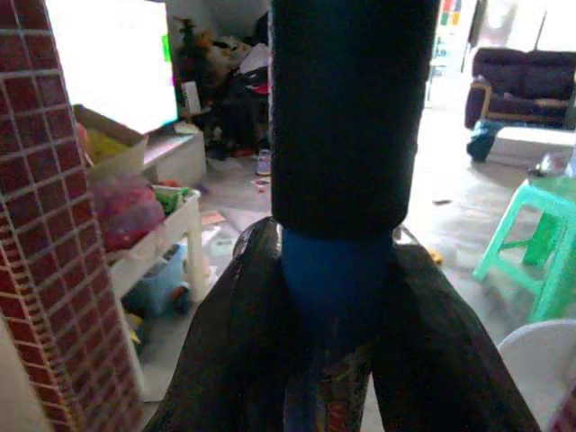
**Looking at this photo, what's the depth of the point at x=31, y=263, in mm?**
524 mm.

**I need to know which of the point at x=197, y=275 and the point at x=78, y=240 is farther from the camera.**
The point at x=197, y=275.

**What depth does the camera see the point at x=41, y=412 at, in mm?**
666 mm.

